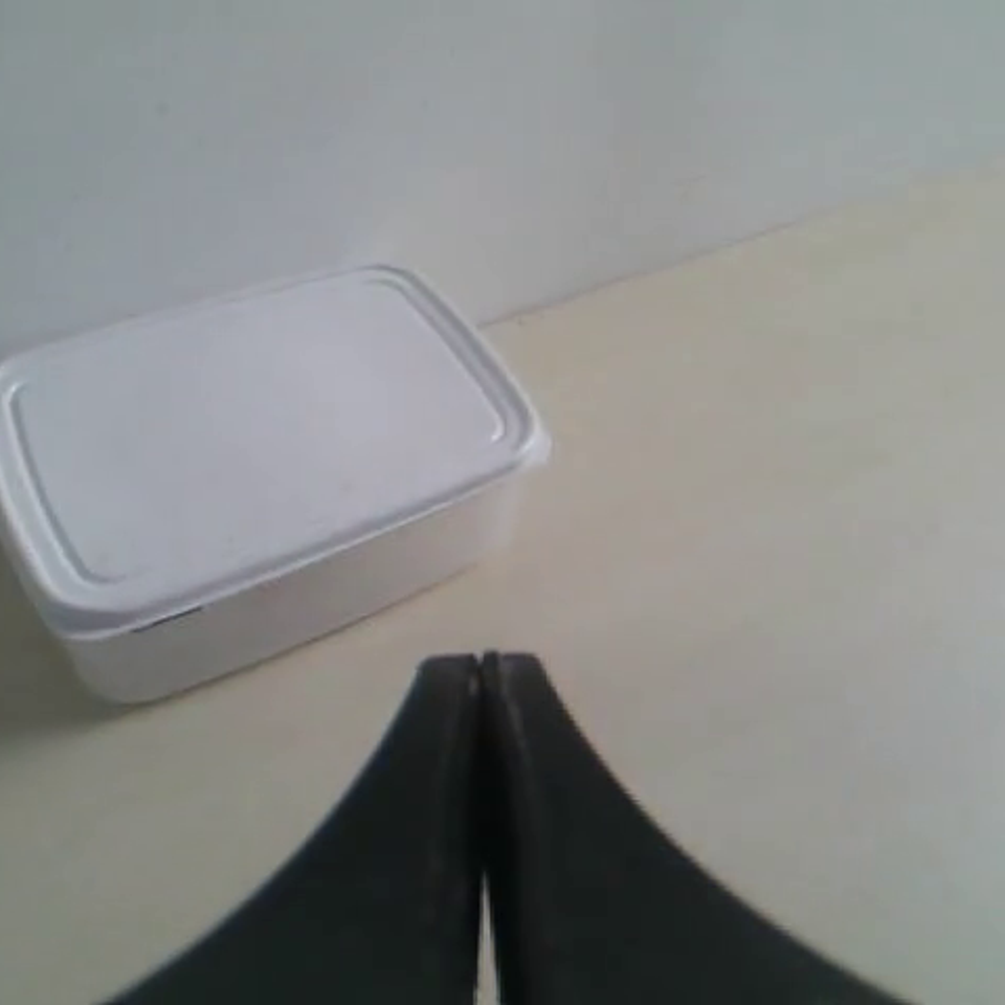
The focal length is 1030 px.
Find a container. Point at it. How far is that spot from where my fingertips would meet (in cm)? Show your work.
Where the fingertips would meet: pixel (483, 730), depth ≈ 12.0 cm
Container: pixel (254, 449), depth ≈ 36.4 cm
Ahead = object depth - fingertip depth = 36.4 - 12.0 = 24.4 cm
Right of the fingertips ≈ -7.8 cm
Down from the fingertips ≈ -3.4 cm
Straight-line distance = √(ahead² + right² + down²) = √(24.4² + (-7.8)² + (-3.4)²) = 25.8 cm
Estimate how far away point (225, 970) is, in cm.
6.1
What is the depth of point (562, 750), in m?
0.09
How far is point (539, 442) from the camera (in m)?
0.38
